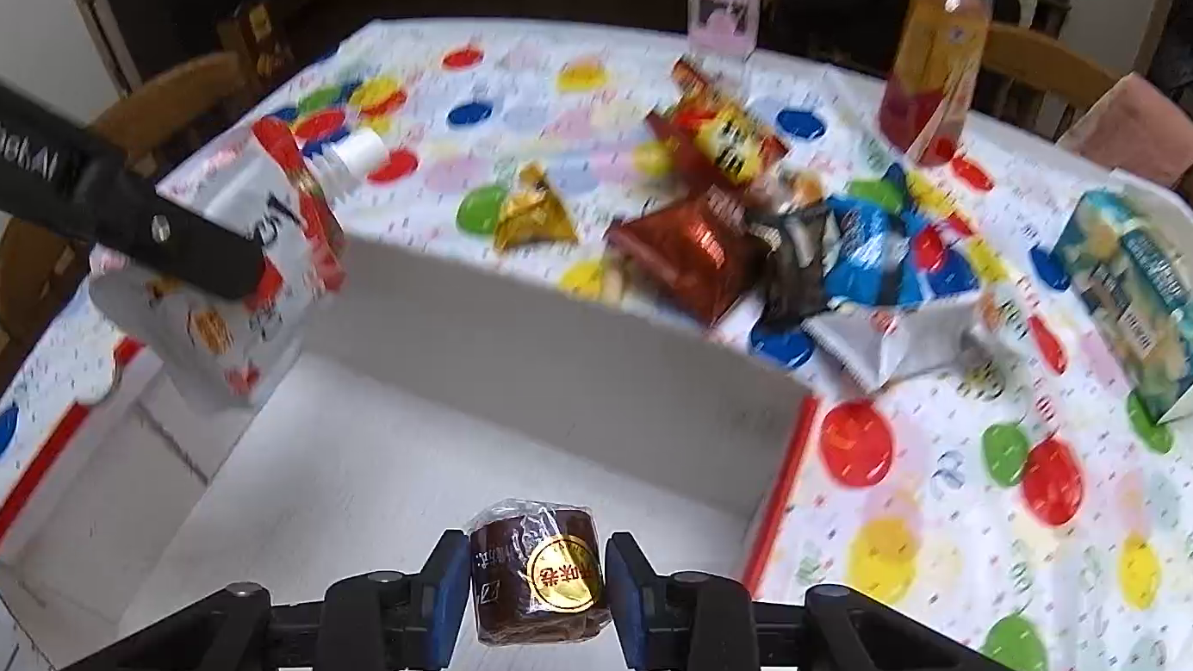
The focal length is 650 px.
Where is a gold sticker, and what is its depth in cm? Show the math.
Position in the image: (560, 570)
Edge pixels: (562, 535), (562, 611)
Size in pixels = 611 - 535 = 76 px
Real size ≈ 1.7 cm
Depth = focal length · real size / size in pixels = 650 · 1.7 / 76 = 14.5 cm
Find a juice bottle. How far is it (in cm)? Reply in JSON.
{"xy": [928, 96], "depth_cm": 38.0}
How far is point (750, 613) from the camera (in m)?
0.083
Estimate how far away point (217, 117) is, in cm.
69.4
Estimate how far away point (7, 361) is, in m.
1.549
